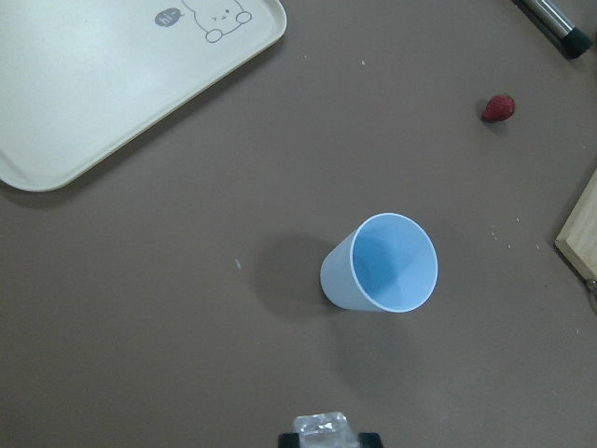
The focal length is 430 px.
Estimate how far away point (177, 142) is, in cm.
38.1
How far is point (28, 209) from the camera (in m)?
0.326
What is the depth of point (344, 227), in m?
0.417
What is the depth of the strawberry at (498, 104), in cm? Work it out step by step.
True span ≈ 2.9 cm
Edges: (498, 95), (498, 120)
Apparent span = 120 - 95 = 25 px
Depth = focal length × true span / apparent span = 430 × 2.9 / 25 = 49.9 cm
